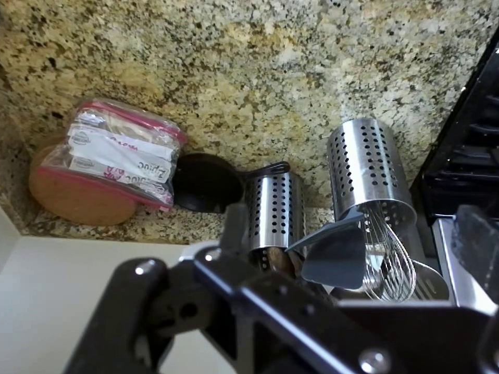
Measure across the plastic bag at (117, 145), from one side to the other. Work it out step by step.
True size ≈ 13.9 cm
Opposite edges: (105, 187), (130, 106)
Apparent size = √((130 - 105)² + (187 - 106)²) = 85 px
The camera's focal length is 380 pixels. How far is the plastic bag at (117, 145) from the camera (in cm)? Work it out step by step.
Depth = focal length · true size / apparent size = 380 · 13.9 / 85 = 62.1 cm
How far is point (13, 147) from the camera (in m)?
0.66
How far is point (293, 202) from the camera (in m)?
0.71
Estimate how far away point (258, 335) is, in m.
0.10
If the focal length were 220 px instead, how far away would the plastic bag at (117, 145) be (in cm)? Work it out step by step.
Depth = focal length · true size / apparent size = 220 · 13.9 / 85 = 36.0 cm
